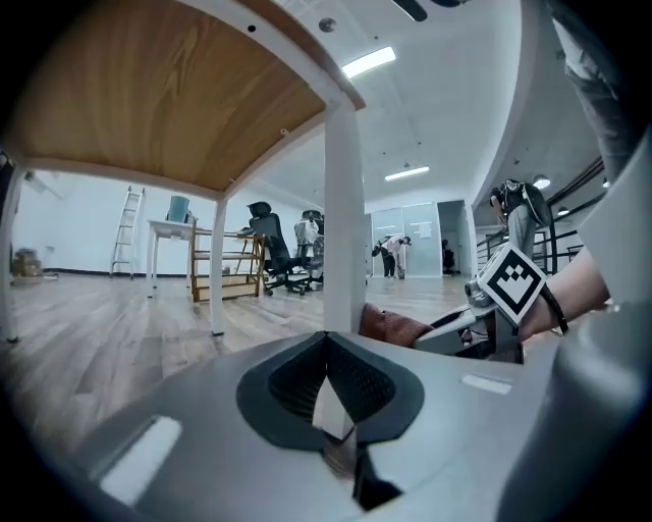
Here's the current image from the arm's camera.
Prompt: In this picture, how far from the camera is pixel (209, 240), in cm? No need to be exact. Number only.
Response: 317

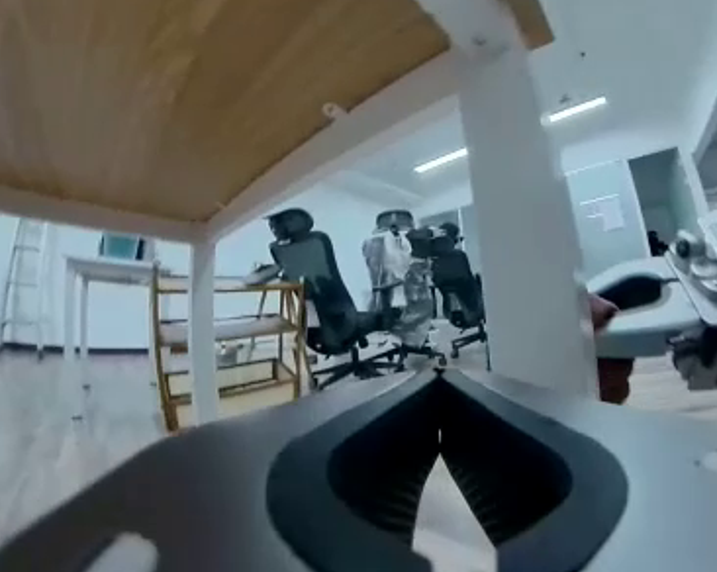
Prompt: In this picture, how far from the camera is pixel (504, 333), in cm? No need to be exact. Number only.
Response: 15

